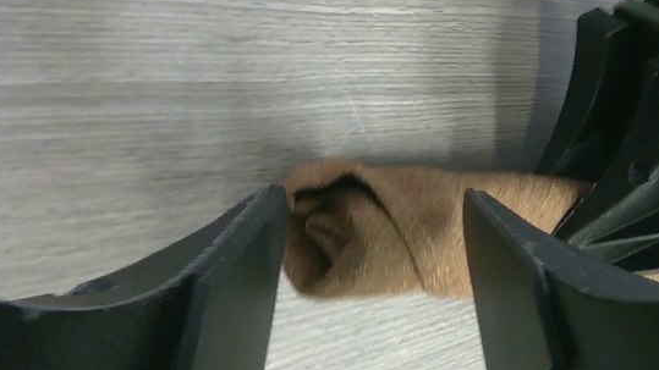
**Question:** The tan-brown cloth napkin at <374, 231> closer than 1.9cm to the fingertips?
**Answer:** No

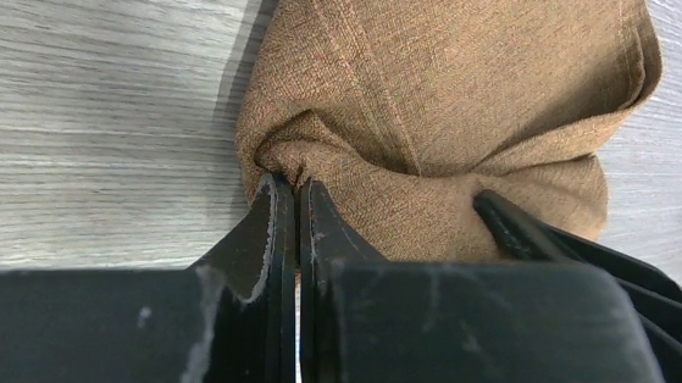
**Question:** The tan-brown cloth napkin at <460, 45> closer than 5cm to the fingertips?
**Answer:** No

